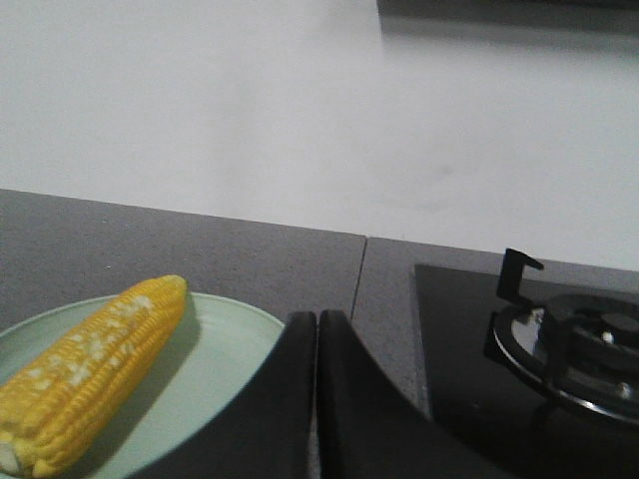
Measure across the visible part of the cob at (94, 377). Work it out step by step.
True size: about 4.9 cm
Edges: (61, 338), (119, 406)
Size in the image = sqrt((119 - 61)^2 + (406 - 338)^2) = 89 px
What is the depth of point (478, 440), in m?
0.297
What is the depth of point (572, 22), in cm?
57.7
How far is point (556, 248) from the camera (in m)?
0.654
